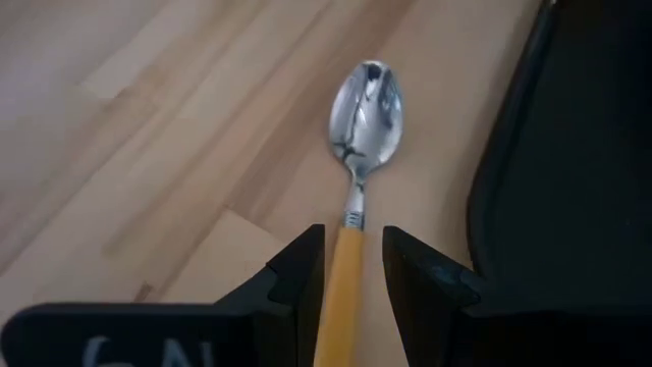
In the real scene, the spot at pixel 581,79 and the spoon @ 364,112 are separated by 0.166 m, point to point.
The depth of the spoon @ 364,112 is 0.182 m.
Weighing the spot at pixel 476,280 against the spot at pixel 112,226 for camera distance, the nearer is the spot at pixel 476,280.
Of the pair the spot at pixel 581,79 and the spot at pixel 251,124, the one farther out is the spot at pixel 581,79.
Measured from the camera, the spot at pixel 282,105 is 0.203 m away.
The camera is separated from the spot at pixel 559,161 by 0.202 m.
